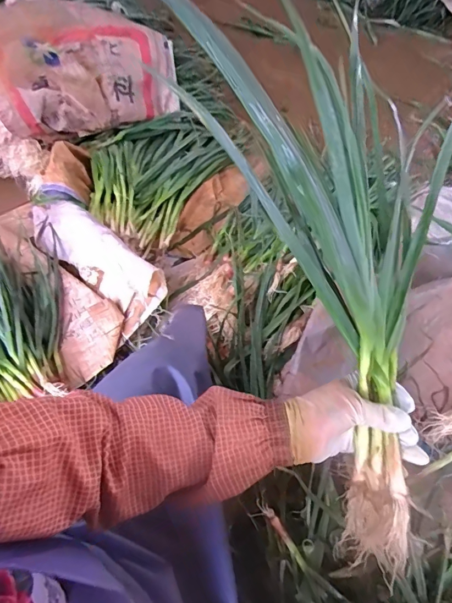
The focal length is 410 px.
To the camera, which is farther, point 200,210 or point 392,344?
point 200,210

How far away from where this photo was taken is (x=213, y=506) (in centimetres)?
48.2

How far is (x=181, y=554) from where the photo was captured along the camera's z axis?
47.3 cm

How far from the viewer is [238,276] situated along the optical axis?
2.347 feet

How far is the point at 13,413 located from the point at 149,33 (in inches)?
48.91

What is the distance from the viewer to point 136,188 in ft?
3.818

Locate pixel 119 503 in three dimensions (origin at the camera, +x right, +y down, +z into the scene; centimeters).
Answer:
(-8.9, 17.1, 33.7)

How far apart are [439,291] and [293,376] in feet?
0.783

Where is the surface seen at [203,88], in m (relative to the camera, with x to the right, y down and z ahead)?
(-0.066, -0.660, 1.349)

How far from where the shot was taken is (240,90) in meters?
0.329

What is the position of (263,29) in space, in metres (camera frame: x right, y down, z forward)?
(0.181, -1.253, 2.004)

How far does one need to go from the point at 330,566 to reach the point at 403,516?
245 mm

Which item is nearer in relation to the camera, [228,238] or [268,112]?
[268,112]

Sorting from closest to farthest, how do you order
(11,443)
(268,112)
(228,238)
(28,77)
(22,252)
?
(11,443), (268,112), (228,238), (22,252), (28,77)

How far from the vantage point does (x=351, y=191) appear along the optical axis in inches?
14.72

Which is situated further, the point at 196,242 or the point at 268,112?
the point at 196,242

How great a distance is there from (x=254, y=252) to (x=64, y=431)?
60.9 cm

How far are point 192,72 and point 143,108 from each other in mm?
275

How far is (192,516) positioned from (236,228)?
2.185 ft

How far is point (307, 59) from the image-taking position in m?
0.372

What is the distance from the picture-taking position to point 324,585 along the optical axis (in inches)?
20.75

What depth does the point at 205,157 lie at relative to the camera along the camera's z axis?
4.184 feet

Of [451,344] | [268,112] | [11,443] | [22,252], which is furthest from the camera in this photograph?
[22,252]
